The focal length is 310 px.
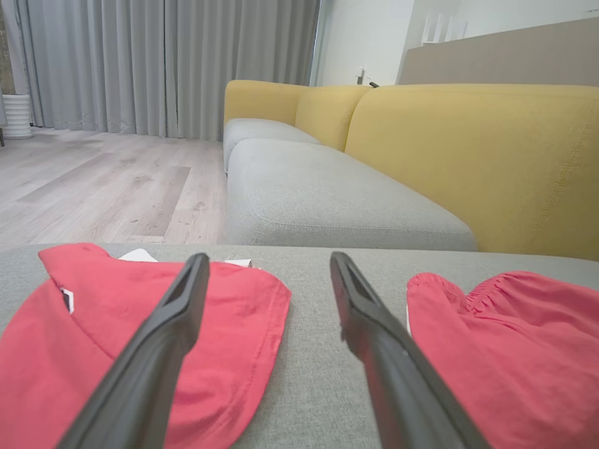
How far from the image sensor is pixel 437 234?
70.5 centimetres

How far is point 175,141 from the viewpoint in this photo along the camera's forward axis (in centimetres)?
307.6

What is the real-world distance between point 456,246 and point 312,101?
1.780 m

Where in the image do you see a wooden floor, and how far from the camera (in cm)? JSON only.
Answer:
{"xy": [25, 193], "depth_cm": 135.0}

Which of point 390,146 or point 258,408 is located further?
point 390,146

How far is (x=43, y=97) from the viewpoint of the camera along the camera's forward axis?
2835 millimetres

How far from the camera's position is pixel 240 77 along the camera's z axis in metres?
3.273

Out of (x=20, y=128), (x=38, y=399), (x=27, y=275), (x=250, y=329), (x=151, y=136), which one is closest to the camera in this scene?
(x=38, y=399)

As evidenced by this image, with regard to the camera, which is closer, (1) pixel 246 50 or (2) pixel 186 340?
(2) pixel 186 340

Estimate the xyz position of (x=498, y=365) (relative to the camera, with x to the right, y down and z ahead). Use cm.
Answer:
(12.0, 8.6, 18.9)

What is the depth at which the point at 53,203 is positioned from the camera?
128.6cm

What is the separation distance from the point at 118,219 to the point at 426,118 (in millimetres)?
1254

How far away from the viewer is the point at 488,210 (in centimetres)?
79.3

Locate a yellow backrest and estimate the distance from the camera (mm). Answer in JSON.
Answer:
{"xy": [492, 162], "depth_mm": 797}

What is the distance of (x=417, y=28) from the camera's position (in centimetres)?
170.9

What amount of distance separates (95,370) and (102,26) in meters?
3.737

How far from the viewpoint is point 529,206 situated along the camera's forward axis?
708mm

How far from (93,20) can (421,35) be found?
9.691 ft

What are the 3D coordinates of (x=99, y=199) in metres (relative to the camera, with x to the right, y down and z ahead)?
(-0.982, -0.124, 1.409)
